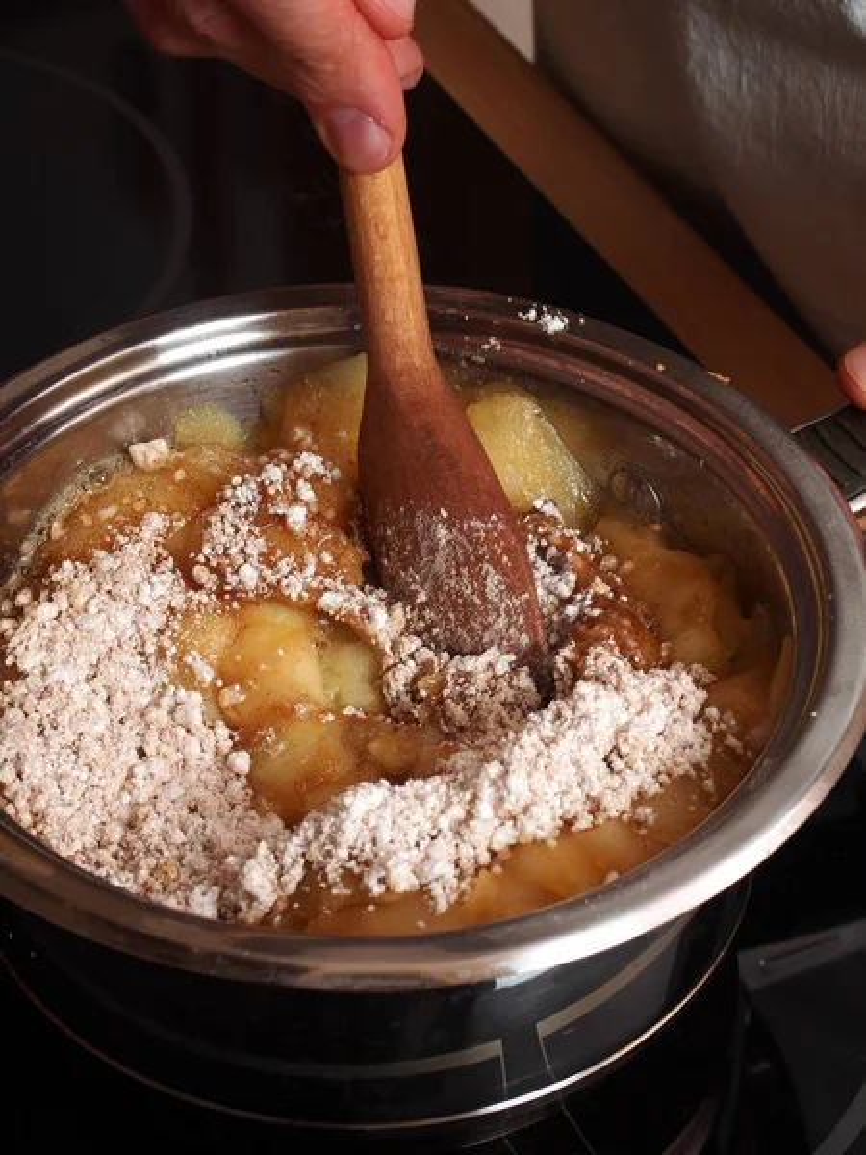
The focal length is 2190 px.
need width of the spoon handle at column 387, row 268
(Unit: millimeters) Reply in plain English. The spoon handle at column 387, row 268 measures 15 mm across.
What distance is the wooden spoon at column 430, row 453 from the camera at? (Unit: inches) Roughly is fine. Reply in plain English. The range from the camera to the wooden spoon at column 430, row 453 is 20 in.
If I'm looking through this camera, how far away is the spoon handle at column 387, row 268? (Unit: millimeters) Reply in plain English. From where the picture was taken, the spoon handle at column 387, row 268 is about 507 mm away.
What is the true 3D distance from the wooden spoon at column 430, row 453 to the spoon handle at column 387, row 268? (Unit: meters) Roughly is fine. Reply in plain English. The straight-line distance between the wooden spoon at column 430, row 453 and the spoon handle at column 387, row 268 is 0.04 m.
